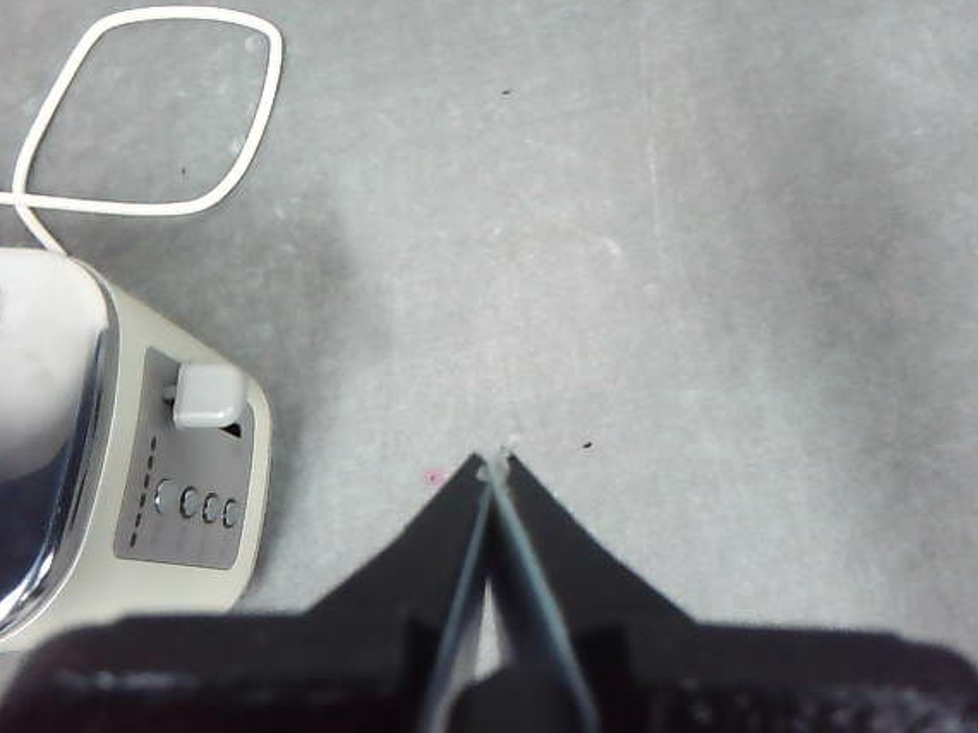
The button at pixel (189, 502) lies ahead of the gripper tips, along the gripper axis, by 17.4cm.
Counting only the direction the gripper points, the toaster at pixel (64, 459) is ahead of the jaw tips by 12.5cm.
Pointing the TCP at the button at pixel (189, 502) means moving it in the image down.
For alignment with the button at pixel (189, 502), the direction of travel is left.
